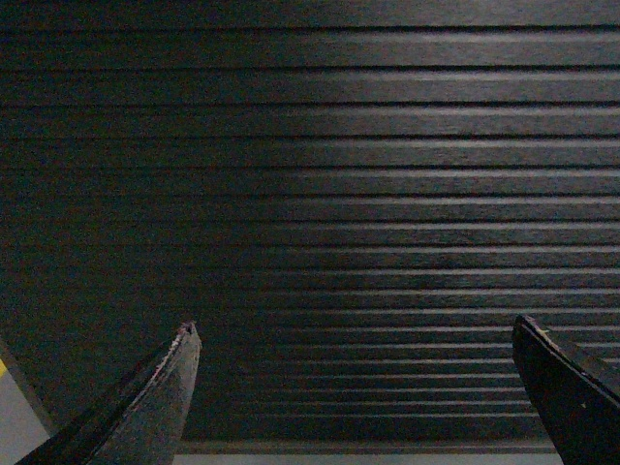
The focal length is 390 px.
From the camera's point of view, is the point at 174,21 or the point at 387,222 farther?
the point at 387,222

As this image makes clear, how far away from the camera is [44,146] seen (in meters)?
0.28

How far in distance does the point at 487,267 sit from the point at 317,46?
224 mm

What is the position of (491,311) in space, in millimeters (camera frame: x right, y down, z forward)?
(158, 67, 355)

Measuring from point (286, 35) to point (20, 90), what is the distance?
0.607 ft

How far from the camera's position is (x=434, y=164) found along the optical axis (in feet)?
0.93

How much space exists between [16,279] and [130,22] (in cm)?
24.9

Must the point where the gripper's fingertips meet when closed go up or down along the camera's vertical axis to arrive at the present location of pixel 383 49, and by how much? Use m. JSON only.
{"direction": "up", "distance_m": 0.142}

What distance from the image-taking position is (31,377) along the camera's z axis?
40.0 cm

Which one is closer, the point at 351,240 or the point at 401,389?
the point at 351,240

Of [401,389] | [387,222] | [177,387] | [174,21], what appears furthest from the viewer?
[401,389]

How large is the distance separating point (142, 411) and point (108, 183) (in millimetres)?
266

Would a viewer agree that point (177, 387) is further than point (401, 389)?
No

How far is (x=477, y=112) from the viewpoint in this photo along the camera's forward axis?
0.872 ft

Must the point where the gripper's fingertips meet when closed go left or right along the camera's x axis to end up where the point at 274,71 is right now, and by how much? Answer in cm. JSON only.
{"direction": "left", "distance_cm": 3.8}

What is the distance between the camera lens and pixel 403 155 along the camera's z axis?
28.0cm

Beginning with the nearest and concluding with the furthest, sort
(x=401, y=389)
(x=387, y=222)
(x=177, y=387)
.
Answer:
(x=177, y=387), (x=387, y=222), (x=401, y=389)

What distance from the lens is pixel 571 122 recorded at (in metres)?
0.27

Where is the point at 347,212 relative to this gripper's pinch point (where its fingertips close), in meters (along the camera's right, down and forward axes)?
(0.012, -0.043, 0.203)

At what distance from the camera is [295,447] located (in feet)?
1.55

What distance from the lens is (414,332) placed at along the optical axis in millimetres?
372

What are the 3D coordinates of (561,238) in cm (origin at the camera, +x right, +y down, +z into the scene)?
(19.8, 0.0, 31.7)

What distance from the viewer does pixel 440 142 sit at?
277 millimetres

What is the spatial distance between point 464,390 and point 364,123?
1.025 ft

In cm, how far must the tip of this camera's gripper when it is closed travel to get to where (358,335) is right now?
28.5

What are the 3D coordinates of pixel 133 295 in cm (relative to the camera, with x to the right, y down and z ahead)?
(-16.7, 5.1, 34.6)

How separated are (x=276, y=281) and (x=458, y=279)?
15.9 centimetres
